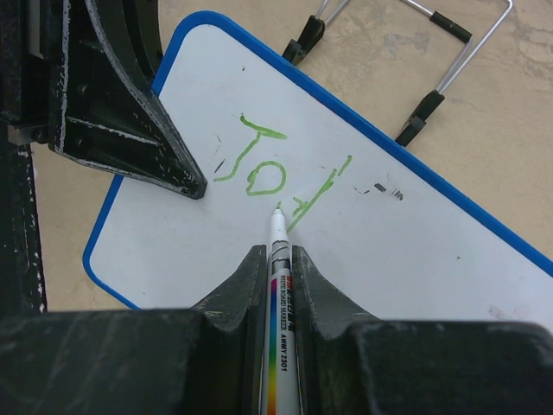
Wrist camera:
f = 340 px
1. From this vantage point, how far off is the point at <187, 87>?
A) 177 millimeters
B) 709 millimeters
C) 354 millimeters
A) 177 millimeters
2. So how far away from us is the point at <459, 64> in this picture?
A) 391 millimeters
B) 694 millimeters
C) 1233 millimeters
D) 220 millimeters
A) 391 millimeters
3. Along the viewing direction, how far away is the point at <227, 62>?
A) 168 millimeters
B) 85 millimeters
C) 333 millimeters
A) 168 millimeters
4. Is the point at <68, 363> nearer than 10 millimeters to the camera or not?
A) Yes
B) No
B) No
5. Figure out the depth difference between the point at <174, 170> and the closer point at <475, 390>
A) 247 millimeters
B) 159 millimeters
B) 159 millimeters
6. What depth does the camera see the point at <500, 299> at?
A) 183 millimeters
B) 352 millimeters
C) 679 millimeters
A) 183 millimeters
7. how far is the point at <459, 64> from the point at <174, 170> in real life
A) 364 millimeters
B) 542 millimeters
C) 805 millimeters
A) 364 millimeters
8. How far is the point at <500, 299> away from the point at <68, 363>?
A) 208 millimeters
B) 133 millimeters
A) 208 millimeters
